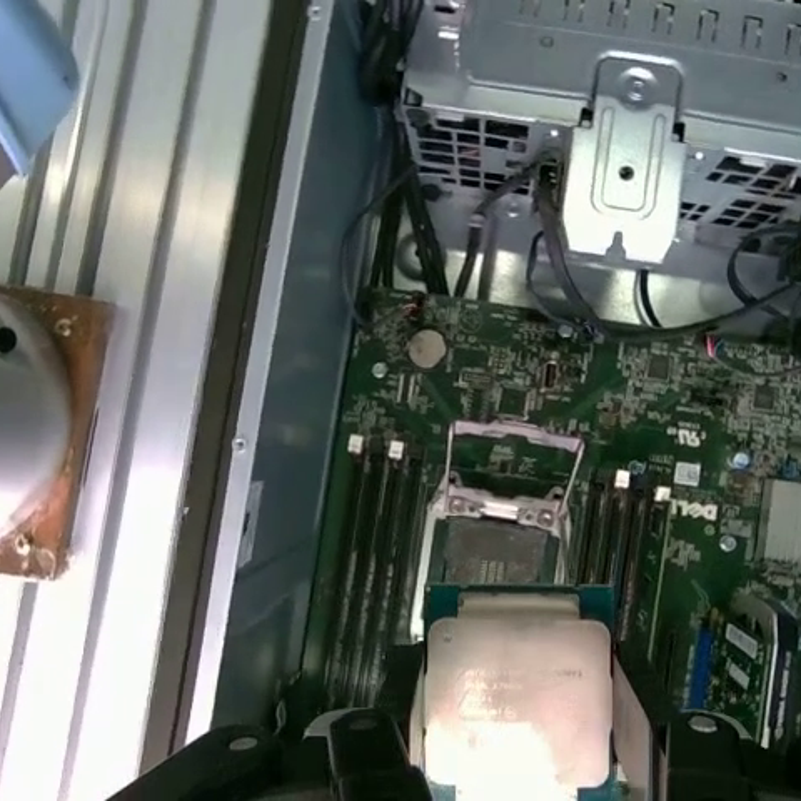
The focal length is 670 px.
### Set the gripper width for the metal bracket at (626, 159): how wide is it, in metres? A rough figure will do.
It's about 0.05 m across.

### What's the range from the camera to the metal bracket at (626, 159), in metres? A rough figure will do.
Roughly 0.27 m from the viewpoint.

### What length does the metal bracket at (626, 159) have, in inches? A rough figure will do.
3 in or so.

